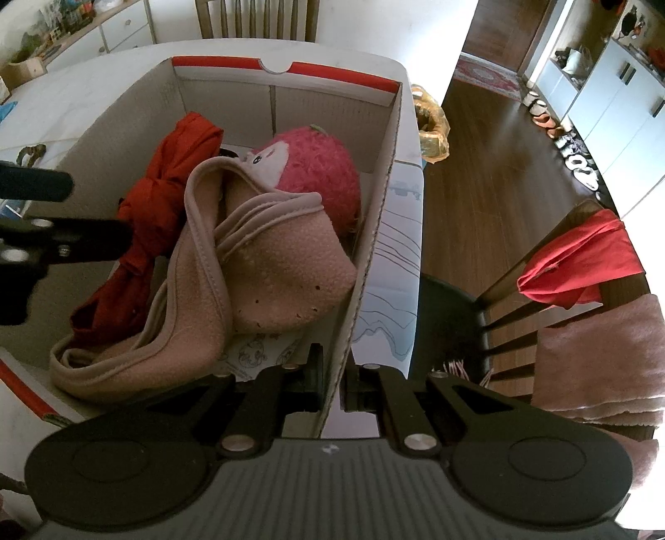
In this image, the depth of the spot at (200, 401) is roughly 2.9 inches.
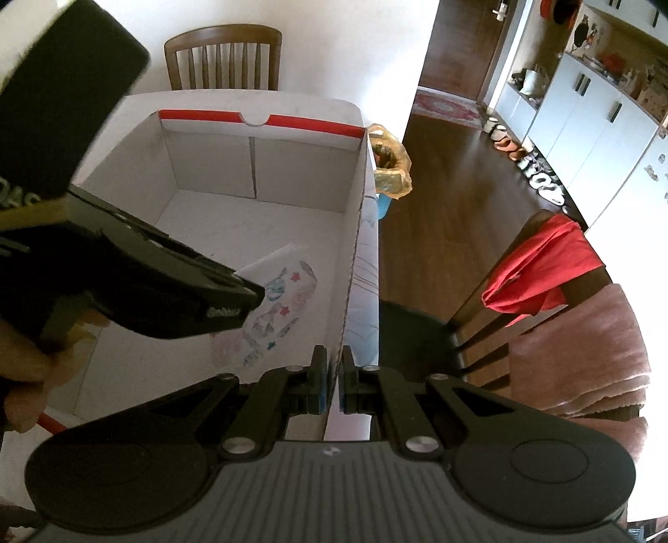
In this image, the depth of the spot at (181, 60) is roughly 28.5 inches.
